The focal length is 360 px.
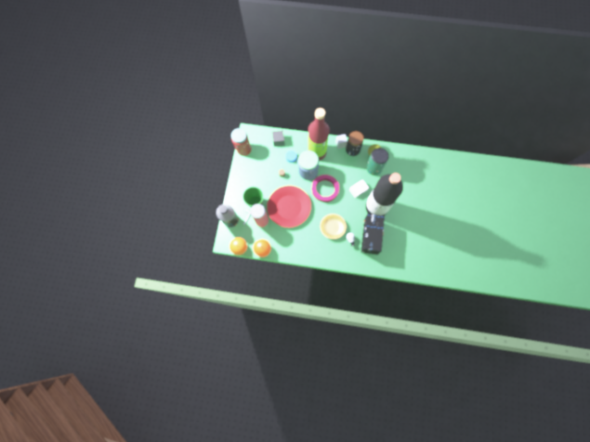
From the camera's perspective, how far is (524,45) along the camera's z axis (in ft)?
4.254

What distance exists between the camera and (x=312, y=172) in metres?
1.390

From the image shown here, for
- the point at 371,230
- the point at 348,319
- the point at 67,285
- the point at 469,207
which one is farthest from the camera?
the point at 67,285

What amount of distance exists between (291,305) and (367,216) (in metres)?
0.630

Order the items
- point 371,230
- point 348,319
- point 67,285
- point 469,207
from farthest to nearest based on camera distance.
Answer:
point 67,285 → point 469,207 → point 371,230 → point 348,319

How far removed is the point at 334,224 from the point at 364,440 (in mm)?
1353

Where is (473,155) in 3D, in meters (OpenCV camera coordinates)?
(0.722, -0.265, 1.476)

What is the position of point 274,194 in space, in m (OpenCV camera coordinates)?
(-0.080, -0.104, 1.438)

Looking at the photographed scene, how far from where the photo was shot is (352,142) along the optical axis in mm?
1391

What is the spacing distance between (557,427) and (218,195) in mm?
2369

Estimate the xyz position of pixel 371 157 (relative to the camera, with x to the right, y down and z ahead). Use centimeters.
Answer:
(28.5, -23.8, 136.2)

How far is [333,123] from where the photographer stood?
1.996 m

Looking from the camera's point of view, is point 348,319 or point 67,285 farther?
point 67,285

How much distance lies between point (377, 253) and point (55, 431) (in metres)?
1.801

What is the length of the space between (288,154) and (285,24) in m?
0.483

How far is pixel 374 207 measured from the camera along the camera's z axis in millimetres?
1317

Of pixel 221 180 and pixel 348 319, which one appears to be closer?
pixel 348 319

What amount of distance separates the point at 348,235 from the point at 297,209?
22.4 cm

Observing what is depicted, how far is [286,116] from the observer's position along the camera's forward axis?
2.005m

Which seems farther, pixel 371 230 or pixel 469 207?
pixel 469 207

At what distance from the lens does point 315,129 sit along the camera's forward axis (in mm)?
1280

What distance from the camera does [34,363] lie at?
7.073 ft

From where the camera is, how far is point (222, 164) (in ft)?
8.068
